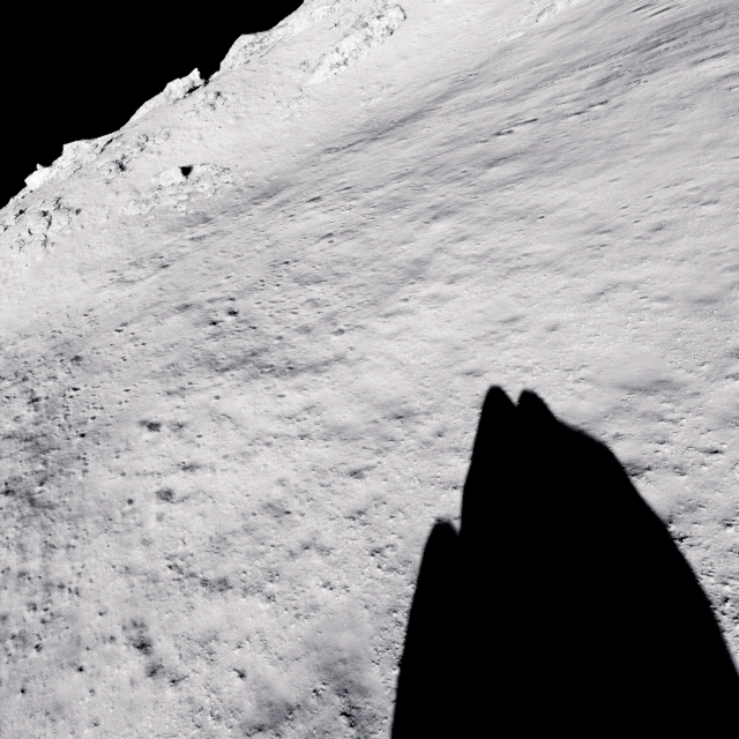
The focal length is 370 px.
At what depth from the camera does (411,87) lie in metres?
32.8

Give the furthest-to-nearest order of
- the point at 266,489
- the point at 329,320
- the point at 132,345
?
the point at 132,345 > the point at 329,320 > the point at 266,489

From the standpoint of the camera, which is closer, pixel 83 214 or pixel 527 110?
pixel 527 110

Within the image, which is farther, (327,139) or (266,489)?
(327,139)

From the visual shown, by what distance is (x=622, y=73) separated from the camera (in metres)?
16.9

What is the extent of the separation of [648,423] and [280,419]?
9.57m

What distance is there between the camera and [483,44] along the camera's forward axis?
31.8 metres

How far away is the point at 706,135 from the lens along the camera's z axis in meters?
11.6

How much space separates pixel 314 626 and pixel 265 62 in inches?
2270

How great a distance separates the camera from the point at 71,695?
324 inches

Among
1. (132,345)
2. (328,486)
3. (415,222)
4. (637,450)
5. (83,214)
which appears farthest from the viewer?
(83,214)

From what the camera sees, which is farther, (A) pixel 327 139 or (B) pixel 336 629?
(A) pixel 327 139

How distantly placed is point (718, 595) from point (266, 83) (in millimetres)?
53608

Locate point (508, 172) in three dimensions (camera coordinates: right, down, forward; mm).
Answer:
(5866, -8300, 15578)

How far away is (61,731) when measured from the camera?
306 inches

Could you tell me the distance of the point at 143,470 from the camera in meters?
12.4

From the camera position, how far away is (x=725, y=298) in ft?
26.8

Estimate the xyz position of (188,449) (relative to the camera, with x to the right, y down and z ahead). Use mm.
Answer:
(-6056, 2689, 12383)

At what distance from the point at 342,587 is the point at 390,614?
48.4 inches

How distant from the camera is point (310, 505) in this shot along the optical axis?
945cm

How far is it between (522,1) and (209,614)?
4880 cm

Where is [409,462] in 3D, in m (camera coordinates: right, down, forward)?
(1.00, 2.32, 9.24)

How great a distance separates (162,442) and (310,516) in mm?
7073
